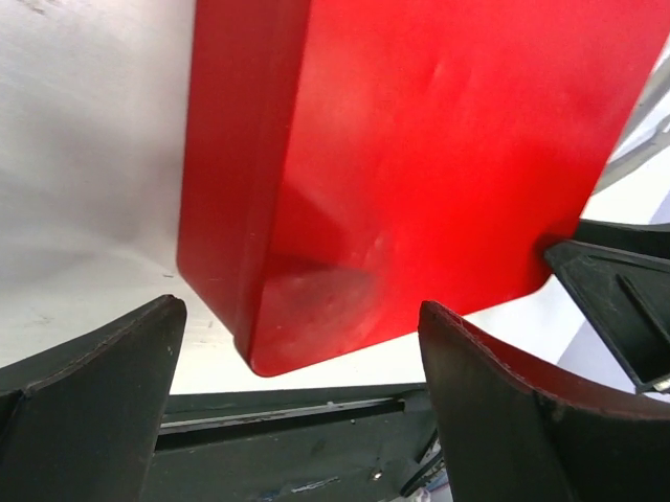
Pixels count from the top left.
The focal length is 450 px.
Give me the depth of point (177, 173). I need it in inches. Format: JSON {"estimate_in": 6.7}
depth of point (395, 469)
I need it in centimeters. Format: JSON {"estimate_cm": 48.3}
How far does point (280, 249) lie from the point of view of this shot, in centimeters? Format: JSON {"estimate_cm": 13.2}
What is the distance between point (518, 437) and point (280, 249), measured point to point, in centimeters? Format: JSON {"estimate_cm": 8.0}
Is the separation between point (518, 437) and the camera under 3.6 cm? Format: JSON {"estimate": false}
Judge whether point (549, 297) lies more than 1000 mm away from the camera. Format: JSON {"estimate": false}
